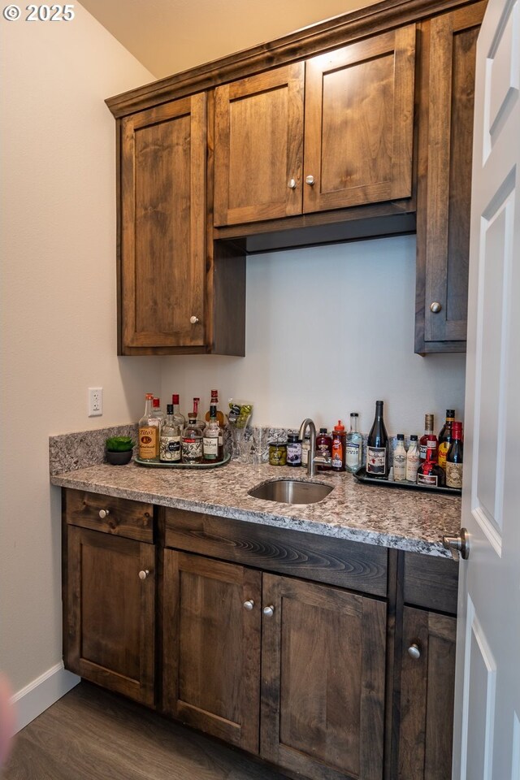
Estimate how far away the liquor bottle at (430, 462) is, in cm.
150.2
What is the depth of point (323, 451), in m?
1.769
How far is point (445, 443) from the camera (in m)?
1.525
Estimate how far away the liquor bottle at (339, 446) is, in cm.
174.9
